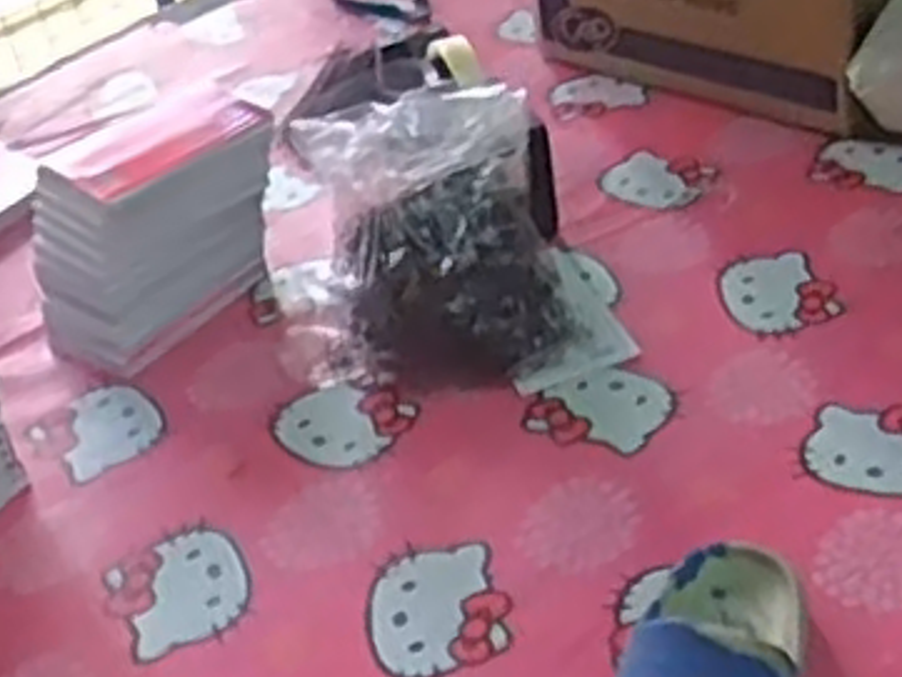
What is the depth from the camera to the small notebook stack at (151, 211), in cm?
92.8
